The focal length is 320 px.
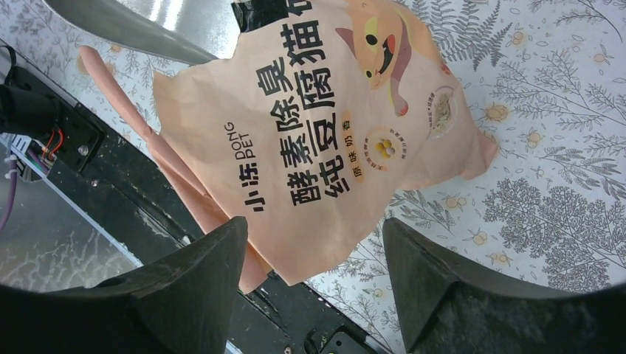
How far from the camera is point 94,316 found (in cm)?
4.8

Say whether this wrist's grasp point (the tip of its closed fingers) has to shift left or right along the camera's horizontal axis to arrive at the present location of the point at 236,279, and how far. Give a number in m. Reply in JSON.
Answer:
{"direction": "left", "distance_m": 0.030}

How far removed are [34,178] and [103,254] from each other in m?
0.171

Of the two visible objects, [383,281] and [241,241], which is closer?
[241,241]

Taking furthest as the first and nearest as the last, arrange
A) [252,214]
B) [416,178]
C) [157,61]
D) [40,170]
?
1. [40,170]
2. [157,61]
3. [416,178]
4. [252,214]

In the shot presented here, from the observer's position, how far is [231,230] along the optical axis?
0.120 meters

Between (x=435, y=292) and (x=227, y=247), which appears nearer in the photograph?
(x=435, y=292)

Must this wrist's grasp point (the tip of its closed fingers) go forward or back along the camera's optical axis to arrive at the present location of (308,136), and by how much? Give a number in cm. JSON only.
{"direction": "forward", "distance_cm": 7.0}

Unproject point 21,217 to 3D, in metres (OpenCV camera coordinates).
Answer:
(-0.449, 0.057, 0.482)

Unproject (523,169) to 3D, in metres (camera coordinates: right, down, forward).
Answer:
(0.217, -0.012, 0.331)

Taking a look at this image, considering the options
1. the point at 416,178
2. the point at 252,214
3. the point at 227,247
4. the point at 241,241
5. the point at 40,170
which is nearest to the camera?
the point at 227,247

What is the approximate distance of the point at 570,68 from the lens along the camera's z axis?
323mm

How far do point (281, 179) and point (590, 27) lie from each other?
353mm

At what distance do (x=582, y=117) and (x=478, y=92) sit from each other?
10.2cm

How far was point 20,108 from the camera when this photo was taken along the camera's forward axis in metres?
0.411

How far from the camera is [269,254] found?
0.203 metres

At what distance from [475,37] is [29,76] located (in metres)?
0.621

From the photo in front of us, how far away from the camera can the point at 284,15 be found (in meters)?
0.206

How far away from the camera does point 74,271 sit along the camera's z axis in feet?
1.496

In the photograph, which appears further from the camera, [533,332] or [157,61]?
[157,61]

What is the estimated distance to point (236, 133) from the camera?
215 millimetres

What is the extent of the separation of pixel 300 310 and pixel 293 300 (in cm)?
1.4

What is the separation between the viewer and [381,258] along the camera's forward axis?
0.362 meters

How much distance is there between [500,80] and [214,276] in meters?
0.358

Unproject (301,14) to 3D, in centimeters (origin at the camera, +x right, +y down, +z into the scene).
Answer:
(-0.9, -10.8, 20.7)

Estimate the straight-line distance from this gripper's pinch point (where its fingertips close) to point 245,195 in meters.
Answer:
0.073

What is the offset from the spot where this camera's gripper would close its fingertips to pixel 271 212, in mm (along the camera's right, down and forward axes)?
(-29, 3, 63)
